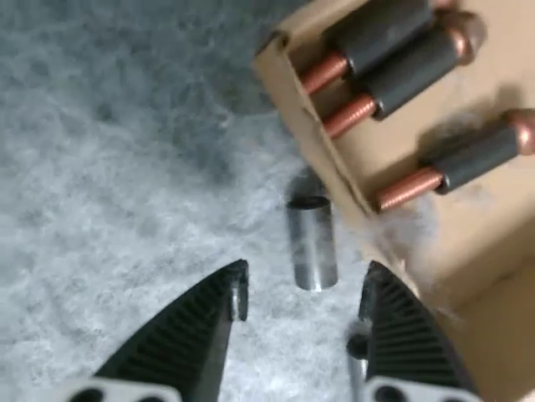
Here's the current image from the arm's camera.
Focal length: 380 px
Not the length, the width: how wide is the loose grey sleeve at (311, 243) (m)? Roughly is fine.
Maybe 0.02m.
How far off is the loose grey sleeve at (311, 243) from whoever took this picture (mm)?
Its depth is about 152mm.
